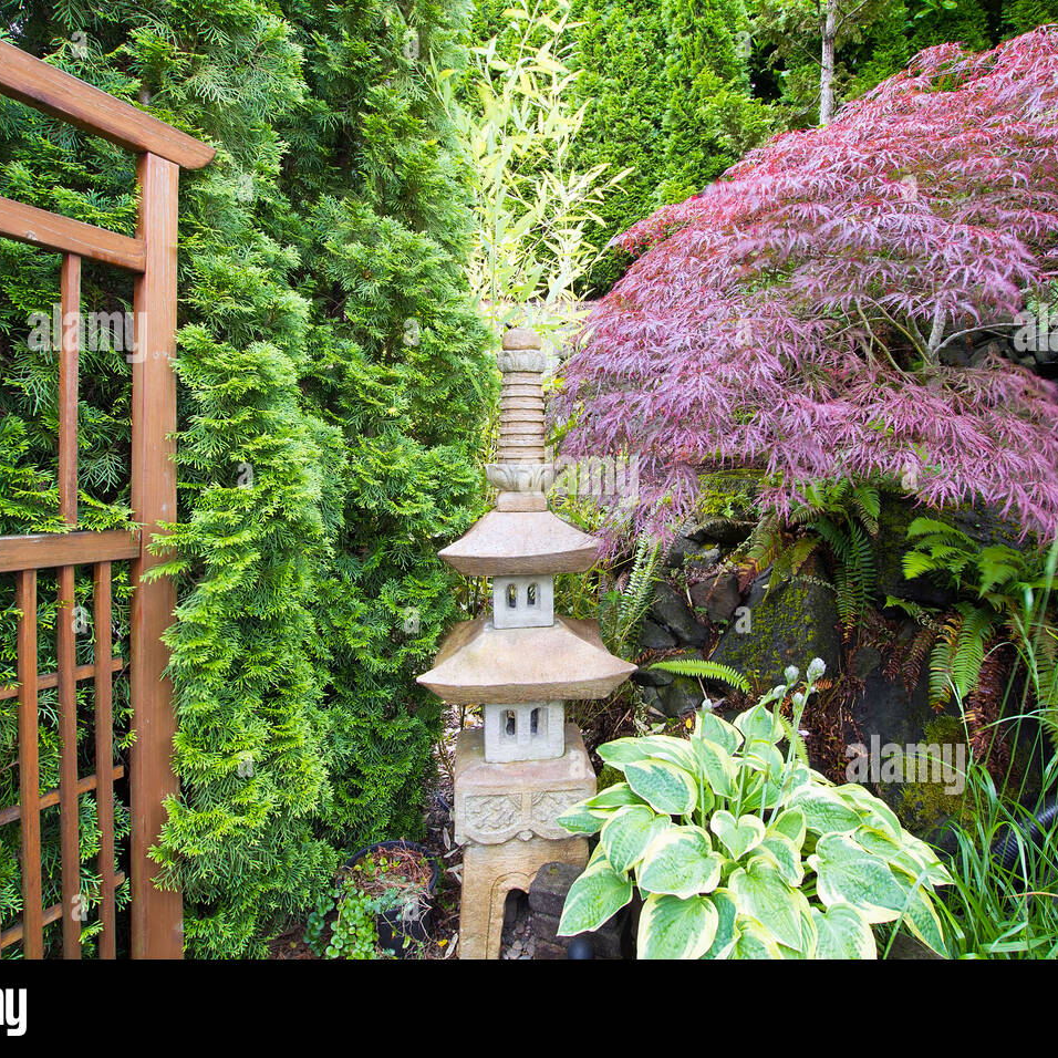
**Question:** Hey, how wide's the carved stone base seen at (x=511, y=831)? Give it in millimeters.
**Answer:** About 278 mm.

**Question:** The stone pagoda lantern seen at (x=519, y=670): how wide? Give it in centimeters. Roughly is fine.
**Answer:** About 40 cm.

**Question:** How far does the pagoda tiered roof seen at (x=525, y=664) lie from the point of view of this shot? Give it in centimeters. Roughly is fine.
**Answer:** About 139 cm.

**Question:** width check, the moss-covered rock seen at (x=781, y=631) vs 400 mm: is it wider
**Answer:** No.

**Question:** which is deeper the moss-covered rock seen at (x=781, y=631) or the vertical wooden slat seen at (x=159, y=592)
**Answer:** The moss-covered rock.

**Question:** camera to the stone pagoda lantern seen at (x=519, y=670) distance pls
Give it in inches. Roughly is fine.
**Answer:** About 54 in.

